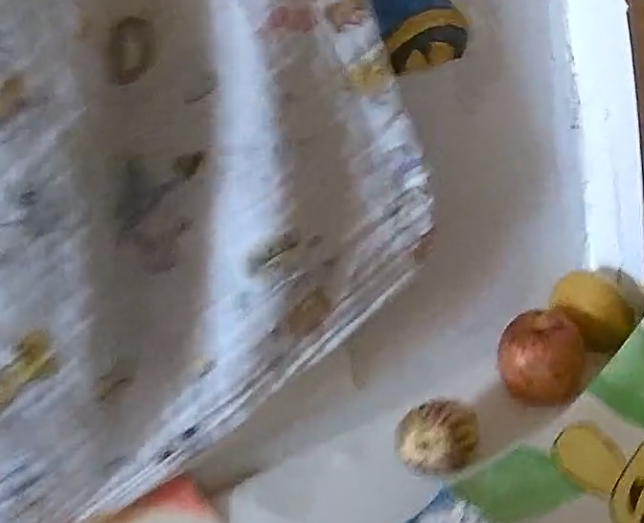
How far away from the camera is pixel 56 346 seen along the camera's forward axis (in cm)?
37.1

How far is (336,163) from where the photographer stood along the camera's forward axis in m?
0.419

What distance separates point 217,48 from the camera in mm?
378

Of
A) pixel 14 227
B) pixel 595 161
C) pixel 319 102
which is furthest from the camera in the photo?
pixel 595 161

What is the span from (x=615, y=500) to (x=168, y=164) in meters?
0.327

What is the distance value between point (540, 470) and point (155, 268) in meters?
0.268

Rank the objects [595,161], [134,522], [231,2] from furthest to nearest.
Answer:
1. [595,161]
2. [134,522]
3. [231,2]

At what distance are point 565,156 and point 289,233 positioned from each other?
0.241 m

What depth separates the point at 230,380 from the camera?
0.433m

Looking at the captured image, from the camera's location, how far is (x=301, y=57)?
389 mm

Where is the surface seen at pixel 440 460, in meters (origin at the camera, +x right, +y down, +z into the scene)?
(0.074, 0.122, 0.429)

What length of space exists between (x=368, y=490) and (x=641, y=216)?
279 mm

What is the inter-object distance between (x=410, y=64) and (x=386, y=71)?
0.041 m

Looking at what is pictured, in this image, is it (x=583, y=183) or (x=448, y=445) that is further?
(x=583, y=183)

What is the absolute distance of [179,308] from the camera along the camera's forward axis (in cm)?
41.8

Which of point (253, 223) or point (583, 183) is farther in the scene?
point (583, 183)

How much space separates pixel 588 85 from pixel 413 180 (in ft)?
0.556

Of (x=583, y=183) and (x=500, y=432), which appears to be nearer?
(x=500, y=432)

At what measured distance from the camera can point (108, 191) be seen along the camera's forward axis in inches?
14.54

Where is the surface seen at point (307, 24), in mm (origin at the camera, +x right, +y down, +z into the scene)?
(-8, -133, 384)

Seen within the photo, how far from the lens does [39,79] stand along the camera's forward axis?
1.066 feet

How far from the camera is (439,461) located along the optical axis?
42.9cm

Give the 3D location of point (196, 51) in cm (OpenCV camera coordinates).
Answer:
(-6.7, -11.6, 37.7)
